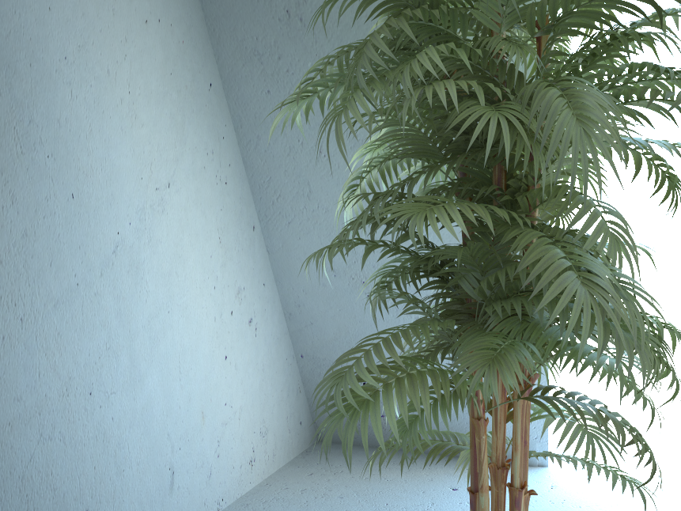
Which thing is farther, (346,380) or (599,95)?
(346,380)

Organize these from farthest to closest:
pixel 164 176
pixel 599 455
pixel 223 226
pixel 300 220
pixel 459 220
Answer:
pixel 599 455, pixel 300 220, pixel 223 226, pixel 164 176, pixel 459 220

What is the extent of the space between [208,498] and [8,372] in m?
1.13

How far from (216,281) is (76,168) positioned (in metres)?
0.84

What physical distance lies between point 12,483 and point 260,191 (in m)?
1.47

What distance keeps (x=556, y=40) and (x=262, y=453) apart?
2132 millimetres

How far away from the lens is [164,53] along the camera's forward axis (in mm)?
2133

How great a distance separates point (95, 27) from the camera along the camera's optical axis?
1810mm

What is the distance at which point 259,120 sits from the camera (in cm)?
255

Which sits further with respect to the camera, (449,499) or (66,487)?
(449,499)

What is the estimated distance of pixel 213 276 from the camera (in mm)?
2476

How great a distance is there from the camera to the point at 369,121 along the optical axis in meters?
1.26

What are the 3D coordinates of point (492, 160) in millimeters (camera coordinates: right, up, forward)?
(312, 194, 1450)

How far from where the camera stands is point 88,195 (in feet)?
5.91

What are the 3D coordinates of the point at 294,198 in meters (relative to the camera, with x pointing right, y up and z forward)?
(-0.18, 0.22, 2.72)

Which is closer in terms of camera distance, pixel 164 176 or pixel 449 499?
pixel 164 176

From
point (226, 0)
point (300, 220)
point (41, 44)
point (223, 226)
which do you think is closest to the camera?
point (41, 44)

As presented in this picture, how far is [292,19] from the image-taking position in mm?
2289

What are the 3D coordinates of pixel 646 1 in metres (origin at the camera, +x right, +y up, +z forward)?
(0.55, 0.46, 1.28)

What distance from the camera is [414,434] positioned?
1393 mm

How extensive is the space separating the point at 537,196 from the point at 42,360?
1183mm

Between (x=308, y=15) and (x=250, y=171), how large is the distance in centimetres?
67

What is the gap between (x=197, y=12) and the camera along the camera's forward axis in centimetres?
232
